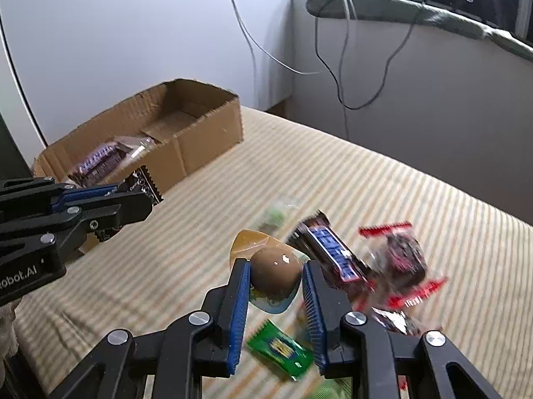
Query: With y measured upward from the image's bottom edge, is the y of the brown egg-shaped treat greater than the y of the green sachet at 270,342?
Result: yes
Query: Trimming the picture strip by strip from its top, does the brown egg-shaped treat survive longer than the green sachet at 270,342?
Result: no
